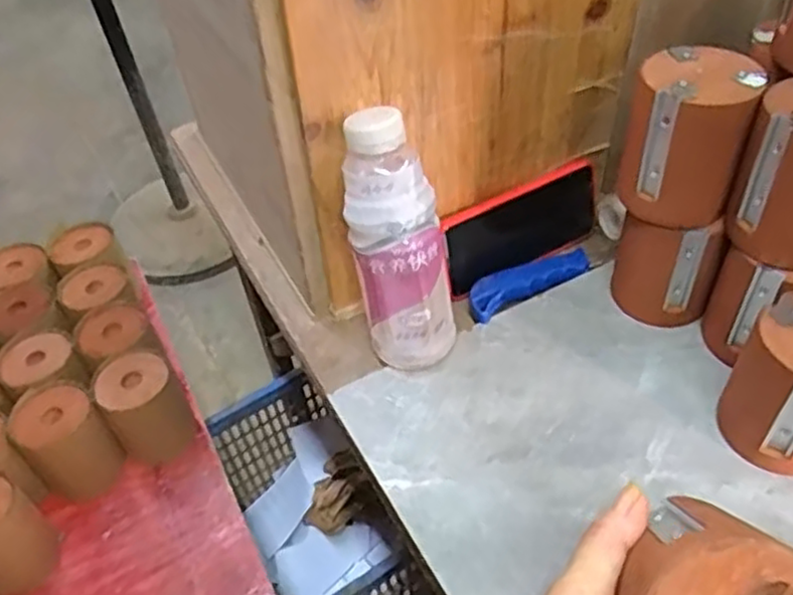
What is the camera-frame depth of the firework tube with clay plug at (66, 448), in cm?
77.5
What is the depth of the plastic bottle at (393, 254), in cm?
52.1
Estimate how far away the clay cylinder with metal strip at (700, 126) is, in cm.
49.7
